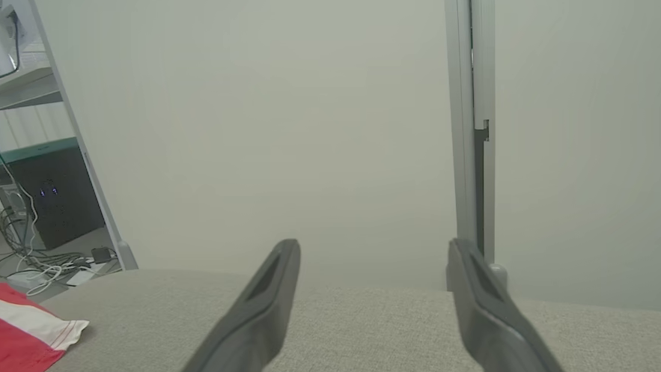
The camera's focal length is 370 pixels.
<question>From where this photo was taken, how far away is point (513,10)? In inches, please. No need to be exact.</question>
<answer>20 inches</answer>
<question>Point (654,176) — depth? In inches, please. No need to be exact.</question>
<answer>19 inches</answer>
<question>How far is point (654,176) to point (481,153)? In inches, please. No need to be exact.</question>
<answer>10 inches</answer>
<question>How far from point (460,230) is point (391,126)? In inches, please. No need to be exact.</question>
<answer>9 inches</answer>
